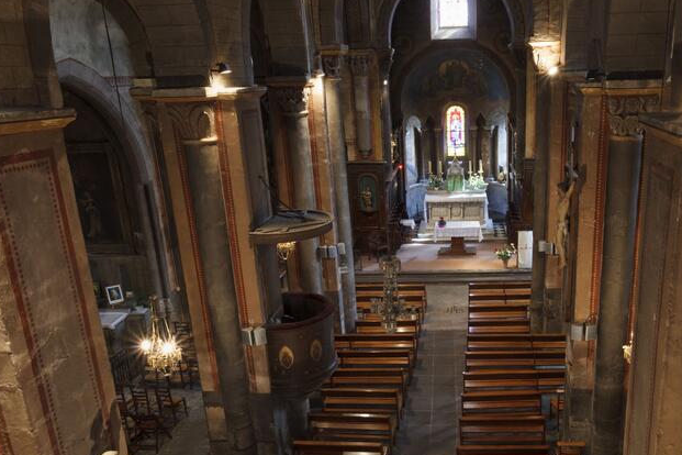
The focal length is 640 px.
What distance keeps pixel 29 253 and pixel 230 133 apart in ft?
13.3

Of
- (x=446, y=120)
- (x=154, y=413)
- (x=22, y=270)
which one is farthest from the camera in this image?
(x=446, y=120)

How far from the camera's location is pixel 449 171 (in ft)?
89.3

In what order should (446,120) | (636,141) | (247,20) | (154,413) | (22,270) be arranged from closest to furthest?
(22,270) → (636,141) → (247,20) → (154,413) → (446,120)

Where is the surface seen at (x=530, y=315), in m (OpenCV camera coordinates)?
(4.45, 2.07, 14.54)

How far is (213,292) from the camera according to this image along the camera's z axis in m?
9.50

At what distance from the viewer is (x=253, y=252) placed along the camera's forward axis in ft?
30.9

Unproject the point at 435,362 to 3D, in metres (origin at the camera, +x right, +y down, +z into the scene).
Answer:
(2.16, 3.05, 14.27)

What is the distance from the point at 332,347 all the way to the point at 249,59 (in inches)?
184

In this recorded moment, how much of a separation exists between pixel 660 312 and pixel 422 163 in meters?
23.6

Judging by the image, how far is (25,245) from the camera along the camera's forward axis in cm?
536

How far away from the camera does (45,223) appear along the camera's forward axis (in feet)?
18.4

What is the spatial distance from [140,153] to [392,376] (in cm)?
767

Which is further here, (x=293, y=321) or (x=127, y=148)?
(x=127, y=148)

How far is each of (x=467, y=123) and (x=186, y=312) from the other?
16.7 metres

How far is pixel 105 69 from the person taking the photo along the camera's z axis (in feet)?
48.0

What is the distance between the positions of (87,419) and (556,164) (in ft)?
33.7

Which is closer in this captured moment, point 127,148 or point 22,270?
point 22,270

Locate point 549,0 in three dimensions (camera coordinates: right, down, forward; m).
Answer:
(4.22, -4.55, 12.68)

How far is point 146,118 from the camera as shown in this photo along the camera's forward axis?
932cm

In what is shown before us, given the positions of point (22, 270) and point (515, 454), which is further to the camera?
point (515, 454)

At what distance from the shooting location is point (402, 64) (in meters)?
25.5

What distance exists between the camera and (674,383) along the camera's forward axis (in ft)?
15.9
